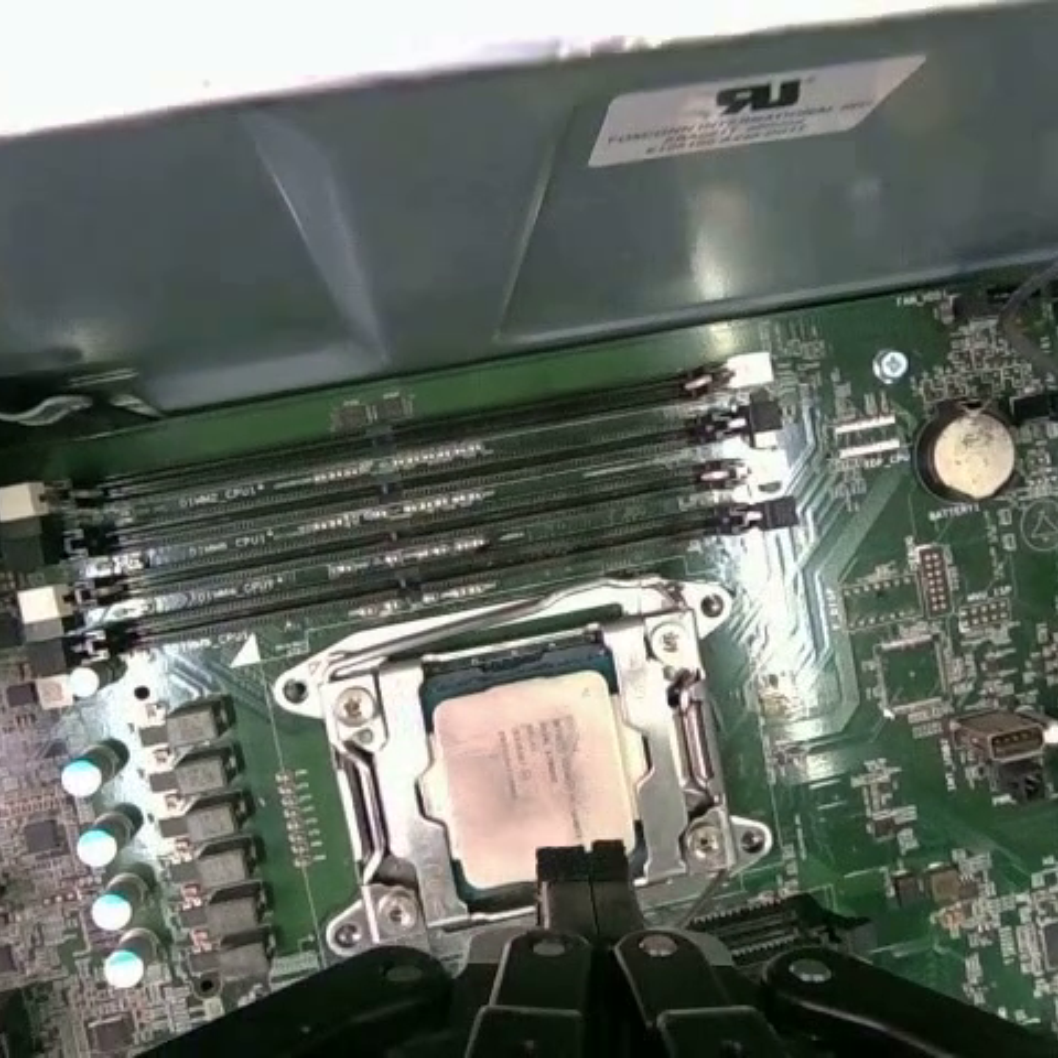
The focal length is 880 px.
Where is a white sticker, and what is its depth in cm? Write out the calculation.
Position in the image: (717, 115)
Edge pixels: (600, 132), (892, 90)
Size in pixels = sqrt((892 - 600)**2 + (132 - 90)**2) = 295 px
Real size ~ 3.0 cm
Depth = focal length * real size / size in pixels = 880 * 3.0 / 295 = 8.9 cm
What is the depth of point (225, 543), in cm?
18.6
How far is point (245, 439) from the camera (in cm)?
18.6
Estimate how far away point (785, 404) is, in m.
0.200
